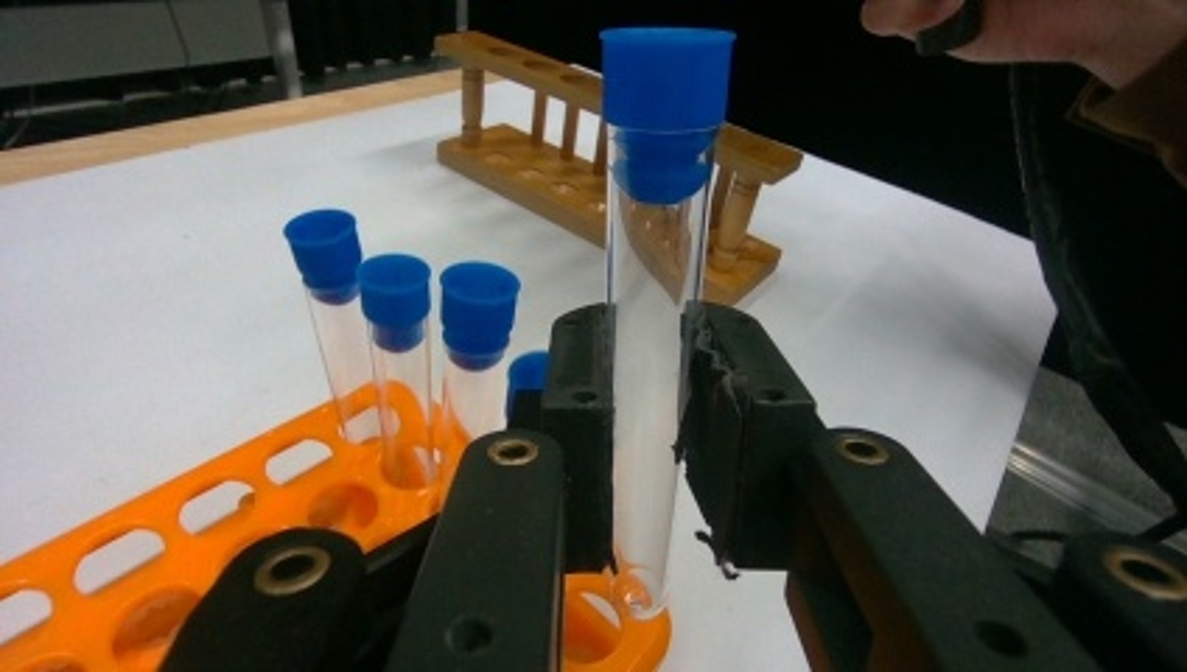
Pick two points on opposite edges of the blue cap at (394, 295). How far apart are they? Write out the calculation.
Real span ≈ 2.2 cm
Edge pixels: (394, 256), (394, 351)
Span in the image = 351 - 256 = 95 px
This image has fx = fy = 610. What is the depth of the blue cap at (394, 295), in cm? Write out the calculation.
Distance = focal length · real span / span in the image = 610 · 2.2 / 95 = 14.1 cm
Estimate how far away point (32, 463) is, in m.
0.215
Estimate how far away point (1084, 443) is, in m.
1.280
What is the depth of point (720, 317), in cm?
9.9
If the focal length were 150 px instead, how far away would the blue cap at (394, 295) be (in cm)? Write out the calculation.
Distance = focal length · real span / span in the image = 150 · 2.2 / 95 = 3.5 cm
